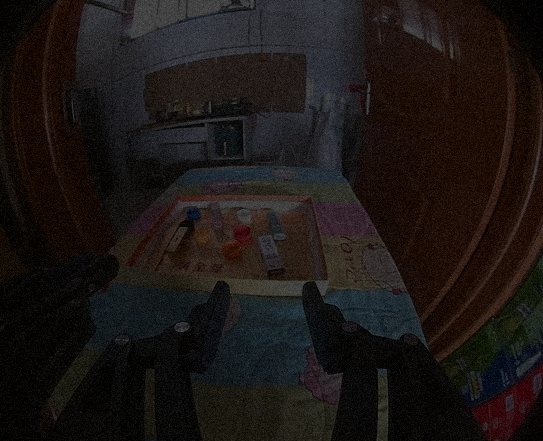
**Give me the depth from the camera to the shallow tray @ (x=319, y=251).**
312 mm

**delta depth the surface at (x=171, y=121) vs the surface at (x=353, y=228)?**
1109 mm

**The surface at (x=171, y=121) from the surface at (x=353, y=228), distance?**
1778 mm

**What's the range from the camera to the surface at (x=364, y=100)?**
805 mm

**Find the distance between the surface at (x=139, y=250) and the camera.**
305 mm

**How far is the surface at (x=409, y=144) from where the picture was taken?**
548 mm

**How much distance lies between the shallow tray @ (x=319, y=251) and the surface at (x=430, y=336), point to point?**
546 mm

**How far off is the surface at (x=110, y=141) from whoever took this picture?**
2005 mm

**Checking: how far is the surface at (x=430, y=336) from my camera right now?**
450 mm

